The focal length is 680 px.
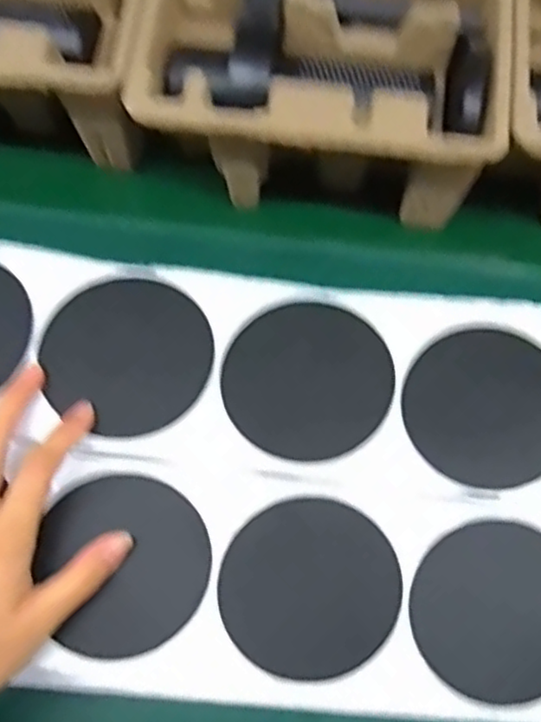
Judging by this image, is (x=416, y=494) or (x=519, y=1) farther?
(x=519, y=1)

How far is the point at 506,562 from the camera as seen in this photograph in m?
0.350

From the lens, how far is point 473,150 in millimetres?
408

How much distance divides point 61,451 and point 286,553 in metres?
0.128

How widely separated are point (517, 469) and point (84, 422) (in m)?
0.233

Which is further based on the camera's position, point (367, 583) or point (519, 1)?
point (519, 1)

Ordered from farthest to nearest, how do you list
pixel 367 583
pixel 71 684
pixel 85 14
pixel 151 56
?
pixel 85 14, pixel 151 56, pixel 71 684, pixel 367 583

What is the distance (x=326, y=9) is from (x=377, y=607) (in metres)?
0.368

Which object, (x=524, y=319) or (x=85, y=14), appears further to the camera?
(x=85, y=14)

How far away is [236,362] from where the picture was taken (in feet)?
1.245

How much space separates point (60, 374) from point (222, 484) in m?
0.108

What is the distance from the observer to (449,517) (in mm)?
356

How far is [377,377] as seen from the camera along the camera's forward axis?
1.234ft

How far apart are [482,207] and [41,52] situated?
12.25 inches

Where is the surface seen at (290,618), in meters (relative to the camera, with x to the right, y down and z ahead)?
(0.010, 0.135, 0.347)

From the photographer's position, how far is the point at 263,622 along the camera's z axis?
346 mm

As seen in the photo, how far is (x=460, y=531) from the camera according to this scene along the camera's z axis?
35.5 centimetres

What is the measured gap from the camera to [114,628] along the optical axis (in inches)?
13.38

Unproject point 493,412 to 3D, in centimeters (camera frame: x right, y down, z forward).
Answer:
(12.4, 2.9, 37.2)

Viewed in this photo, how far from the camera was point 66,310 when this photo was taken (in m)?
0.390

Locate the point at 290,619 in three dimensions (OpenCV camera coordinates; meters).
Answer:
(0.010, 0.136, 0.347)

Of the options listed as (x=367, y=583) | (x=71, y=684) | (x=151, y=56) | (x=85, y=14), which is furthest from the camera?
(x=85, y=14)

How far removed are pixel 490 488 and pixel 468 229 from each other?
22.2 centimetres
